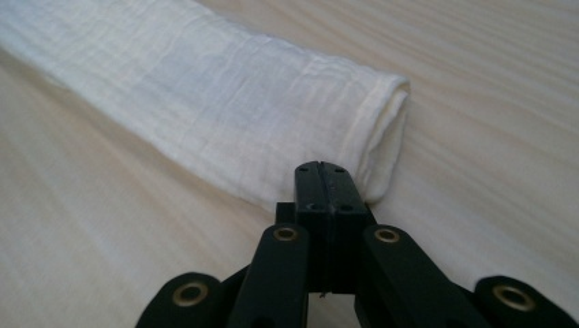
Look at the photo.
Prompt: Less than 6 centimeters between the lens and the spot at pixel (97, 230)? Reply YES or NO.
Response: NO

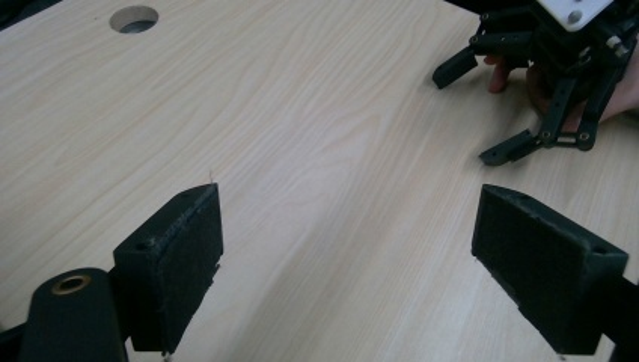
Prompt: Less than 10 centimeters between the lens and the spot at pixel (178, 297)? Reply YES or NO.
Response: YES

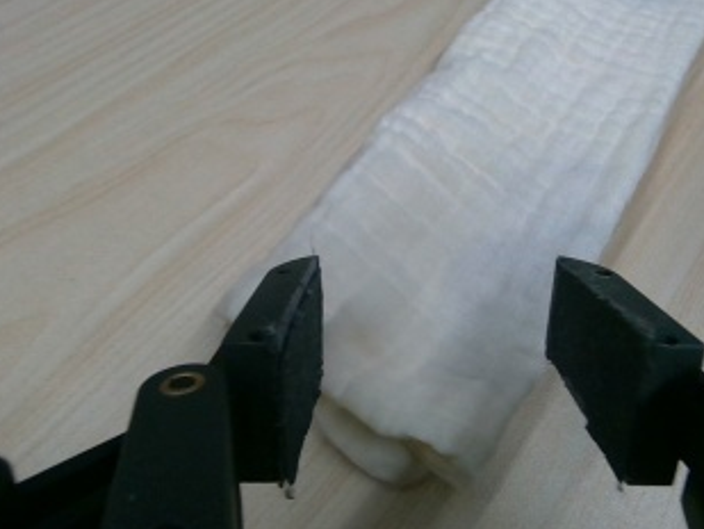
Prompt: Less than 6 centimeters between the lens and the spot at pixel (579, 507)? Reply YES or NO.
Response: NO

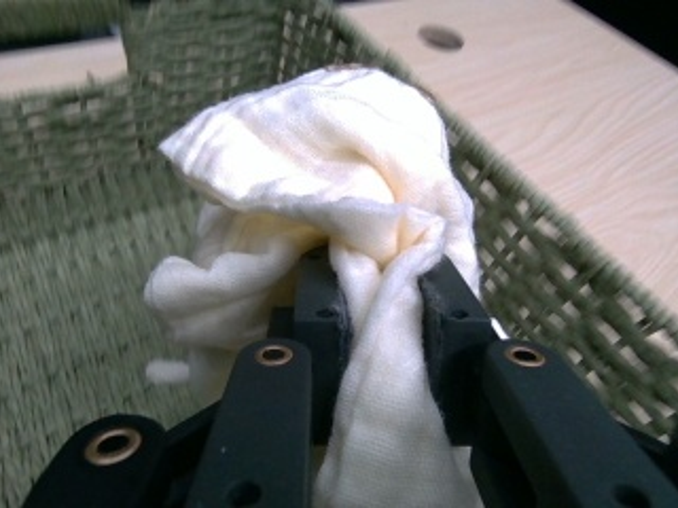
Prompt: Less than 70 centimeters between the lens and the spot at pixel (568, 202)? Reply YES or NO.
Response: YES

